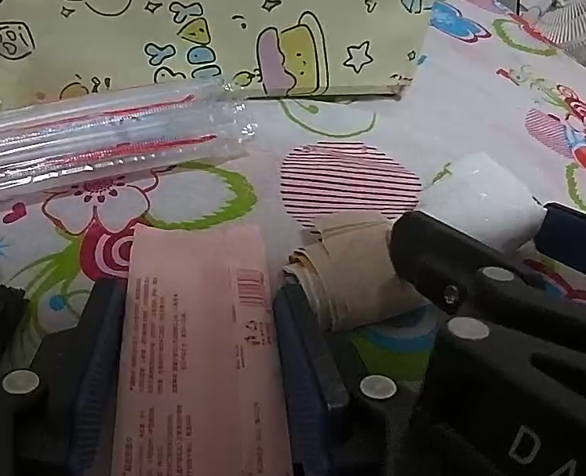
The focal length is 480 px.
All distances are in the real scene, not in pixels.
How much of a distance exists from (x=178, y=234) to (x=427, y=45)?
0.22 m

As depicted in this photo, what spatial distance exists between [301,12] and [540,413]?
16.4cm

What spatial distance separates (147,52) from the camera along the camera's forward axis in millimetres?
167

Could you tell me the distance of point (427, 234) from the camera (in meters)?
0.12

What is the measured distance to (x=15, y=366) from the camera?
0.11 meters

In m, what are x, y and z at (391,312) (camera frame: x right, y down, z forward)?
(0.029, 0.022, 0.137)

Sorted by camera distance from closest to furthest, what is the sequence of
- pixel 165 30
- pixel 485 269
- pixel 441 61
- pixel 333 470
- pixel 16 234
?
pixel 333 470, pixel 485 269, pixel 16 234, pixel 165 30, pixel 441 61

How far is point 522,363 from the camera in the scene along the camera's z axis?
6.7 centimetres

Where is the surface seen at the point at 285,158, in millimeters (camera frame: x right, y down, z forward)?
(-3, -30, 183)

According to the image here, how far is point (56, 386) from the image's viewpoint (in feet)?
0.25

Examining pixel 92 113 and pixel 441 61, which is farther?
pixel 441 61

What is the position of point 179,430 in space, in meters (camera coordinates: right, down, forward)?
(-0.023, 0.043, 0.098)

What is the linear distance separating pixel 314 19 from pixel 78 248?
126mm

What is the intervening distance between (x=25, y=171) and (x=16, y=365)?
0.213 ft

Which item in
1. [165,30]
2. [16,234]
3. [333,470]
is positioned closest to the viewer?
[333,470]

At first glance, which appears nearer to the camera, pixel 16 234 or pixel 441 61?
pixel 16 234

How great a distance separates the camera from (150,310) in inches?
4.59

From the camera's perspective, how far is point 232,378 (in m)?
0.11

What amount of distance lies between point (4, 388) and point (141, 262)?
6.1 centimetres

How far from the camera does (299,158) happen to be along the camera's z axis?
0.18m

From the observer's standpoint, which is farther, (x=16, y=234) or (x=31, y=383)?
(x=16, y=234)

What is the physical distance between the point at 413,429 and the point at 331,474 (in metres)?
0.01

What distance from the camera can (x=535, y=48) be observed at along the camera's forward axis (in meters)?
0.33
